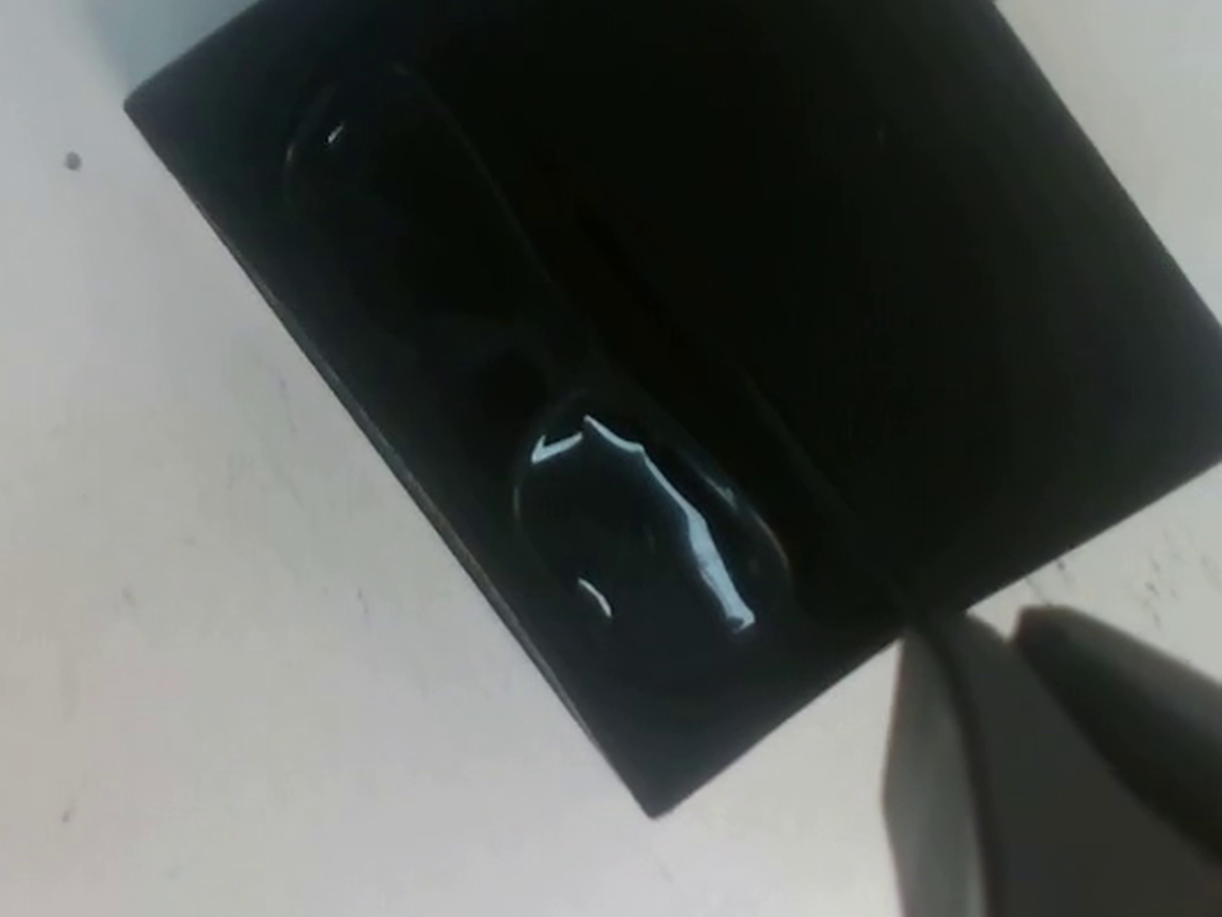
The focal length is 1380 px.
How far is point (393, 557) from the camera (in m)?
0.288
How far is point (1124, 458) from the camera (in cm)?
24.7
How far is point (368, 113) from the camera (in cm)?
25.2
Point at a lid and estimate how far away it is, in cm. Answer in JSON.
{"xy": [855, 210], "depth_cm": 24.6}
